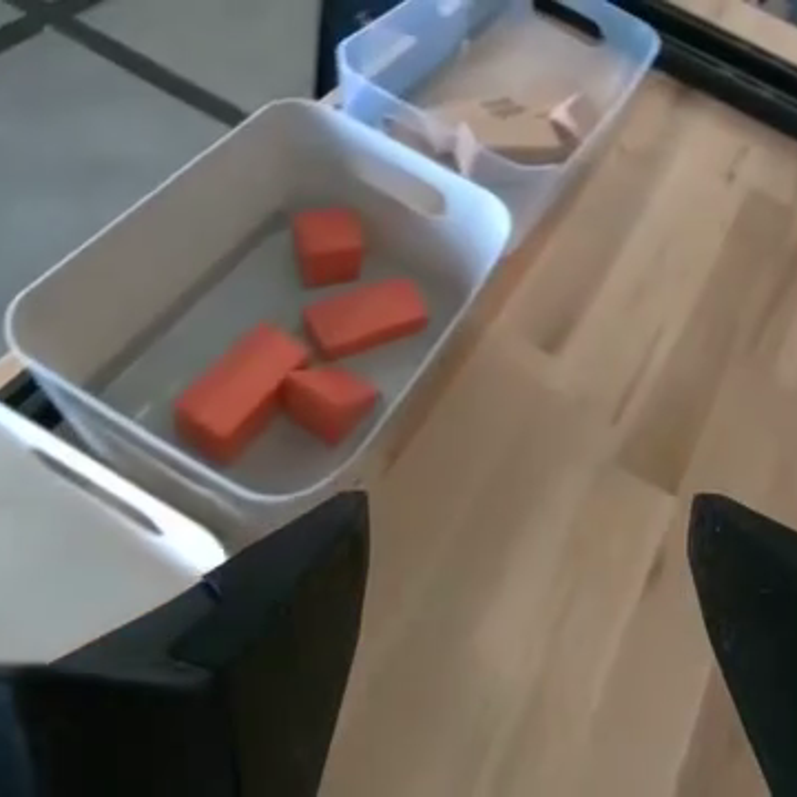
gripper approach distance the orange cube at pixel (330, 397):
20.0 centimetres
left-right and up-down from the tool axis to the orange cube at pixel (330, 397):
left 7.5 centimetres; down 4.9 centimetres
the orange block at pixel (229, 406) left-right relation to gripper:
left
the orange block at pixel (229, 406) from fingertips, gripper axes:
left 11.9 centimetres; down 5.2 centimetres; forward 19.7 centimetres
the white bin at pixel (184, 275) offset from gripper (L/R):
left 15.8 centimetres
